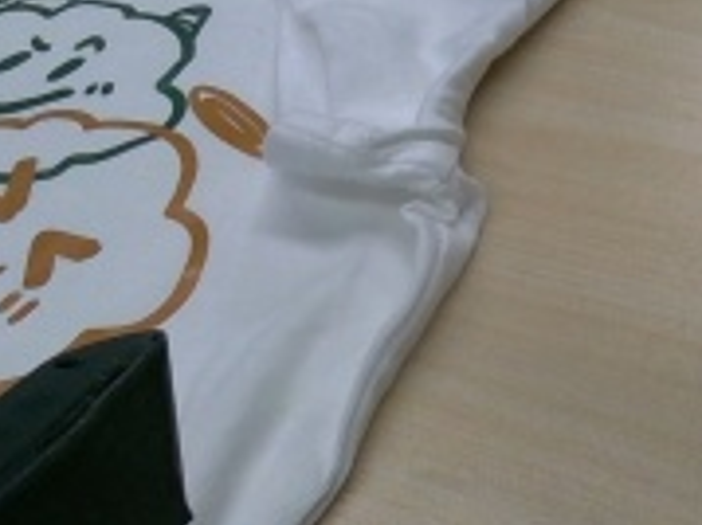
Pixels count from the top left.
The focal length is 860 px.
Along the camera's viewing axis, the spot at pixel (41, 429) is 75 millimeters out.
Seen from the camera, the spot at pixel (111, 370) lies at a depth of 86 millimeters.
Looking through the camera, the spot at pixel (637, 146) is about 194 millimeters away.
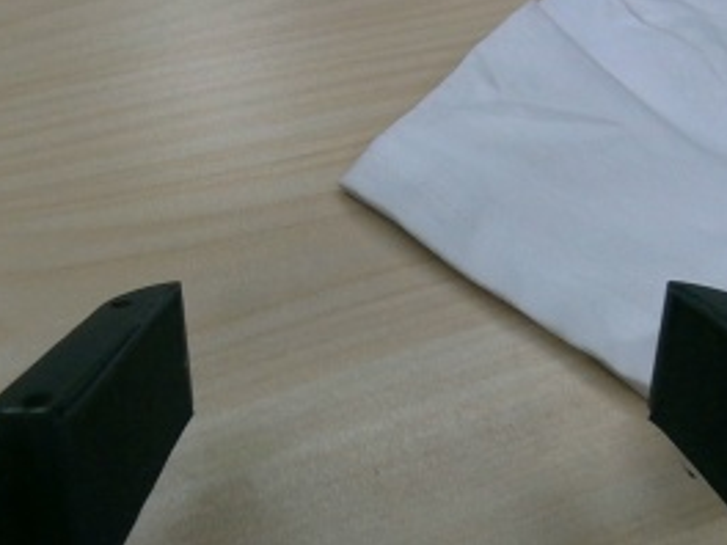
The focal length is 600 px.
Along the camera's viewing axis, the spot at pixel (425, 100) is 177 millimeters out.
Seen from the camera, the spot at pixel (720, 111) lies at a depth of 180 millimeters.
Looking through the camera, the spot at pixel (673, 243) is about 150 millimeters away.
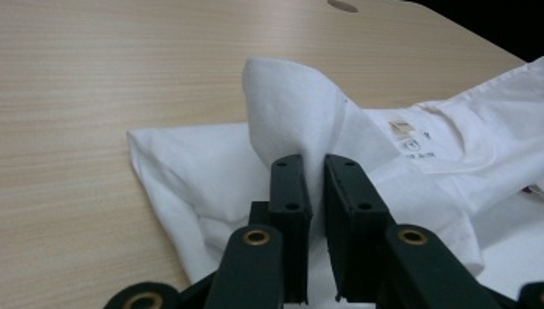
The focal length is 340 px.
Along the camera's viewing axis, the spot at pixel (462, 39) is 540 millimeters out.
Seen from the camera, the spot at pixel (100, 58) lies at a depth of 246 millimeters.
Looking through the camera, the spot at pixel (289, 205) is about 79 millimeters away.
